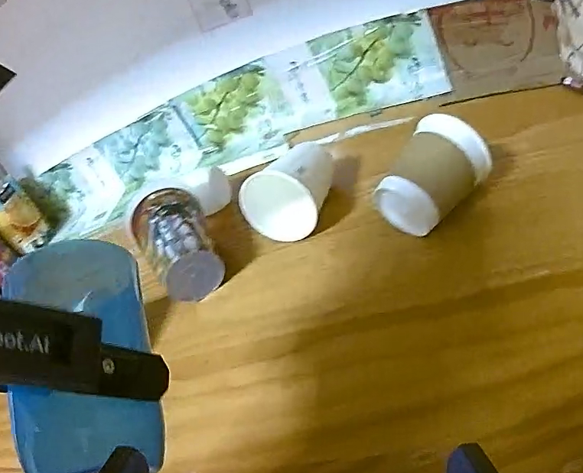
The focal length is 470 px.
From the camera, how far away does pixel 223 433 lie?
0.30m

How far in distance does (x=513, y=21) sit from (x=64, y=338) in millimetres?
599

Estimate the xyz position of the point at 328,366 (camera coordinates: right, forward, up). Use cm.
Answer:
(2.5, 30.4, -8.6)

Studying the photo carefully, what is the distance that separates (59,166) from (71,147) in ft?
0.17

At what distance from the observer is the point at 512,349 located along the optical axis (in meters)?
0.26

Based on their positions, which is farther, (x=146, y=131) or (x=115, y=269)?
(x=146, y=131)

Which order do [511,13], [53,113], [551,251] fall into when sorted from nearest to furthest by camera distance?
1. [551,251]
2. [511,13]
3. [53,113]

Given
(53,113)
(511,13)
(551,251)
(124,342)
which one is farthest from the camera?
(53,113)

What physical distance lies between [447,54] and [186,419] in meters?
0.52

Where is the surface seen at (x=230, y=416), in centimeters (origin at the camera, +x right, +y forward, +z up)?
(-4.2, 30.6, -12.2)

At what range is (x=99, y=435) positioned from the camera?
0.494 feet

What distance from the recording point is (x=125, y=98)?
2.099 ft

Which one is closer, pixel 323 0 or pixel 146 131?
pixel 323 0

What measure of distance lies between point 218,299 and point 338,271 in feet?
0.37

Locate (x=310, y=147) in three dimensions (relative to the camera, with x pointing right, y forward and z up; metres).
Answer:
(0.017, 0.443, 0.084)

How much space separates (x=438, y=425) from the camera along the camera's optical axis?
23.9 centimetres

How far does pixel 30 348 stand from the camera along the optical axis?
0.10 meters

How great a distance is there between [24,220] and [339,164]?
21.29 inches

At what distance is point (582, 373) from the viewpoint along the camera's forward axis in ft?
0.73

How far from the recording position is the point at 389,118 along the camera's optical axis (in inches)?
21.40

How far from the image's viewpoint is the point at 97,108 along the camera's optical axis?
2.144 ft

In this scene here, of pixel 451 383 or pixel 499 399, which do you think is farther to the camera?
pixel 451 383

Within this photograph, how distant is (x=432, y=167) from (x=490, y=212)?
6.2cm
